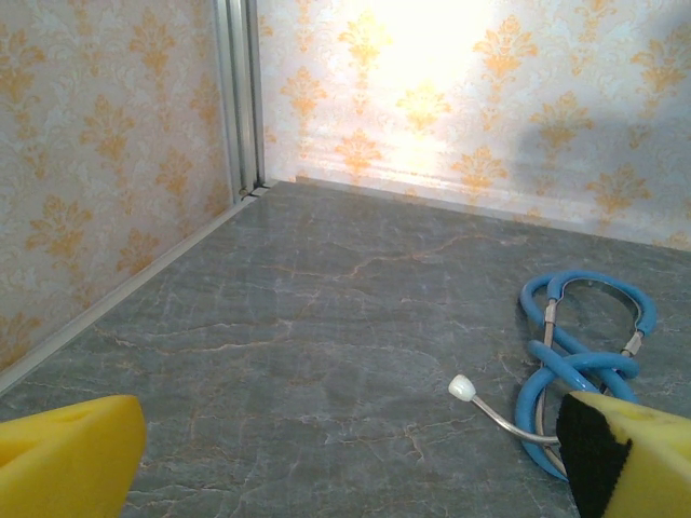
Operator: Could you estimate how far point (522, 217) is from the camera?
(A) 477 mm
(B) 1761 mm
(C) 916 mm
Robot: A
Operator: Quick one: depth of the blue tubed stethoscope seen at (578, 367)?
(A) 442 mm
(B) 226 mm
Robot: B
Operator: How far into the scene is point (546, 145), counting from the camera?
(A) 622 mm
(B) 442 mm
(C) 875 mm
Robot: B
